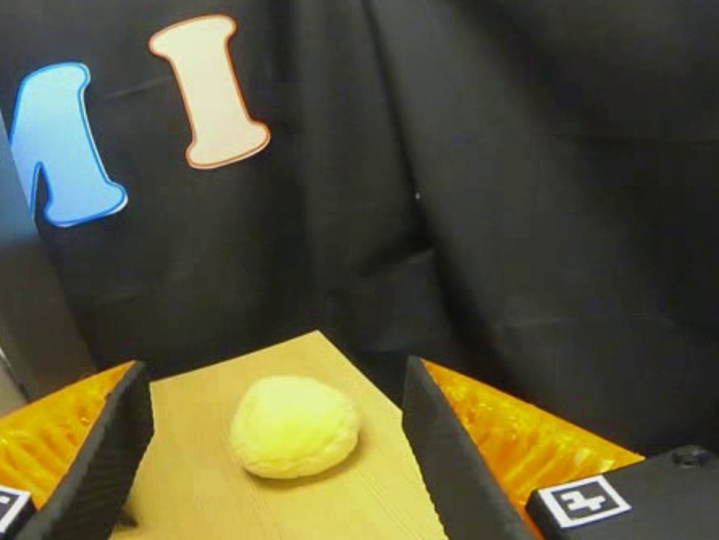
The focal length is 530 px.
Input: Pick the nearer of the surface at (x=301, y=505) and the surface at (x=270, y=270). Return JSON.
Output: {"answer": "surface at (x=301, y=505)"}
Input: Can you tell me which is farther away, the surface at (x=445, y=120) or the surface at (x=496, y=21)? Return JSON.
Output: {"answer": "surface at (x=445, y=120)"}
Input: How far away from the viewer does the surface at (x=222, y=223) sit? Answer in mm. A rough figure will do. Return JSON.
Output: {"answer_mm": 914}
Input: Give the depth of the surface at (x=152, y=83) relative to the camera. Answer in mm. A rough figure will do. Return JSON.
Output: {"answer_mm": 786}
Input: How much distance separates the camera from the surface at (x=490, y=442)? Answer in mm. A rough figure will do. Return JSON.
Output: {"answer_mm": 116}
